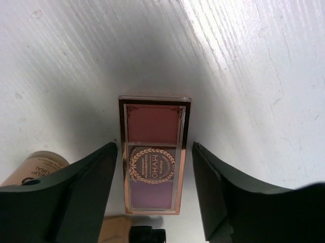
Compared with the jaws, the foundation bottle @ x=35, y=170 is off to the left.
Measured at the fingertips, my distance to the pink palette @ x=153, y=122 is 2.4 centimetres.
